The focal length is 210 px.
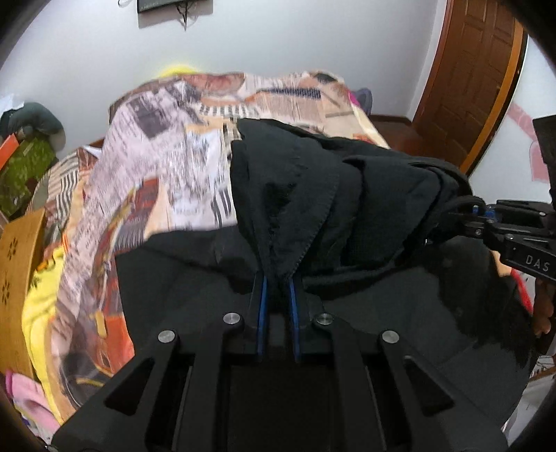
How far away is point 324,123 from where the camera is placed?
1.774ft

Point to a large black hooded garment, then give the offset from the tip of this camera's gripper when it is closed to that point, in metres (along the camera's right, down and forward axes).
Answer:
(312, 180), offset (0.017, -0.057, -0.023)

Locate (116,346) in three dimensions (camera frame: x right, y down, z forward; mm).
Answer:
(-228, 171, 197)

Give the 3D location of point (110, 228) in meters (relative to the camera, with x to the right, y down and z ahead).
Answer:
(-0.304, 0.007, 0.299)

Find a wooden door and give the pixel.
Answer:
(476,70)

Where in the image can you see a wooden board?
(20, 264)

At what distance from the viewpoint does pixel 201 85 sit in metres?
0.472

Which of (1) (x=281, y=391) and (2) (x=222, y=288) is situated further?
(2) (x=222, y=288)

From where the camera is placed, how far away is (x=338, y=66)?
3.944 feet

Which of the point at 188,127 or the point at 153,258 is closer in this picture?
the point at 153,258

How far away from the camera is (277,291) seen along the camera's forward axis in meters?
0.107

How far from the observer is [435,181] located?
130mm

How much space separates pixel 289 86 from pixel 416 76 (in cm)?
185.4

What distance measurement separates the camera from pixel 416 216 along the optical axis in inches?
4.96

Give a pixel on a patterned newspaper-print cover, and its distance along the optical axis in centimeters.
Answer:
[167,156], 35.2 centimeters

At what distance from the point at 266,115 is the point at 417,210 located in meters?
0.455

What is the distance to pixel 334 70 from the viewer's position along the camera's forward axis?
122.2cm

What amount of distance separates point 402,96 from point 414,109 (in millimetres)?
220

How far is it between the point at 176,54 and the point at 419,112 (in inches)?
84.32

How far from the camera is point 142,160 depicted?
0.339m
